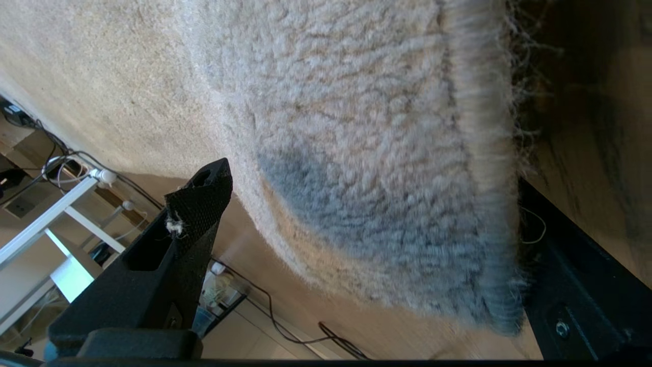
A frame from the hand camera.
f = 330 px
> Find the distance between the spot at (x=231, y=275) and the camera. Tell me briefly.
Around 1484 millimeters.
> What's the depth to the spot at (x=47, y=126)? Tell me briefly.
The camera is 1172 millimeters from the spot at (x=47, y=126).
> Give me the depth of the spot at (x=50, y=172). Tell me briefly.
1291 millimeters or so.
